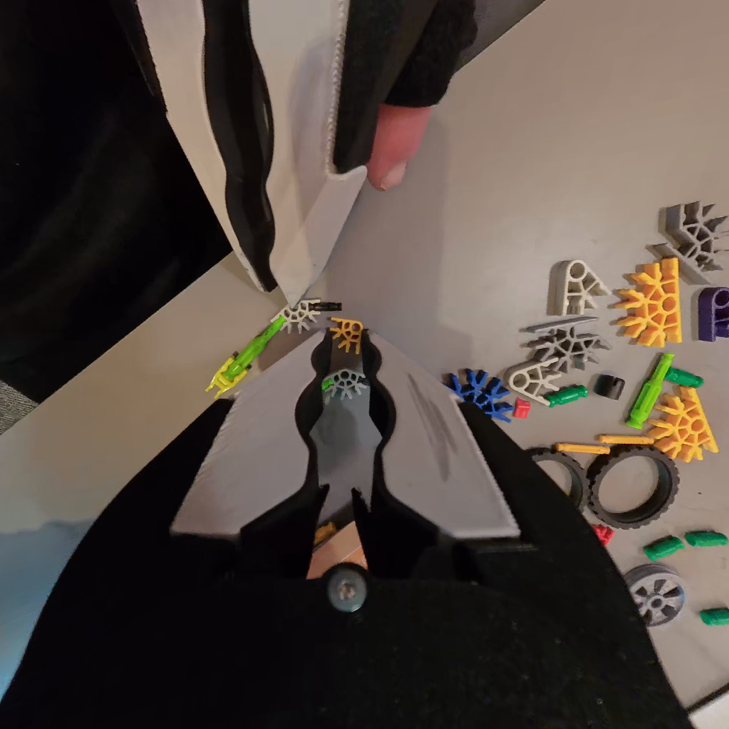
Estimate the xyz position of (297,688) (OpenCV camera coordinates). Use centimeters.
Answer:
(-0.8, 4.0, 4.1)

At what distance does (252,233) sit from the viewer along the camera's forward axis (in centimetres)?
11.9

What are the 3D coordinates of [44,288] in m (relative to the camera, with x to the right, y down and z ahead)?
(-0.132, -0.032, 0.136)

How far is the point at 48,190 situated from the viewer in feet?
0.407

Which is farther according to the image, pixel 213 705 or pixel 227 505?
pixel 227 505

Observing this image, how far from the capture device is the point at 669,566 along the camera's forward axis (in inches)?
7.54

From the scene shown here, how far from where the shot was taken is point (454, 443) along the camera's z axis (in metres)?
0.083

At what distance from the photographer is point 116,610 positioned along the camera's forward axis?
0.163ft

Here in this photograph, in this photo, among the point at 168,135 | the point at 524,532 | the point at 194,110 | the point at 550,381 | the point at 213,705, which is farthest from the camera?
the point at 550,381

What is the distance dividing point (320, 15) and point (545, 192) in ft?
0.385

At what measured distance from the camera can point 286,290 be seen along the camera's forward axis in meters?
0.129

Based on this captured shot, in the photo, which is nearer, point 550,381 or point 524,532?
point 524,532

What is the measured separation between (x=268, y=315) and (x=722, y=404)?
221 millimetres

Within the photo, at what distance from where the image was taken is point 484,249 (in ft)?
0.497

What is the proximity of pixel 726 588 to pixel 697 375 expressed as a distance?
130 millimetres

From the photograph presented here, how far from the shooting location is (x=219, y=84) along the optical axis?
92mm

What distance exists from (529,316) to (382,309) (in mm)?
67

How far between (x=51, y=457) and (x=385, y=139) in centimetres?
19.6

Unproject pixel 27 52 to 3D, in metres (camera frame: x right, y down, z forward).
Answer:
(-0.106, -0.098, 0.104)

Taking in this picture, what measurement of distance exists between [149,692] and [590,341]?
180mm

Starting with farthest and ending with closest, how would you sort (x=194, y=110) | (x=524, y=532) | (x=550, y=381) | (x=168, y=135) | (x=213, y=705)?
1. (x=550, y=381)
2. (x=168, y=135)
3. (x=194, y=110)
4. (x=524, y=532)
5. (x=213, y=705)

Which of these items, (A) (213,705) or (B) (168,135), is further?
(B) (168,135)

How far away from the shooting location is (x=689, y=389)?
0.544 ft
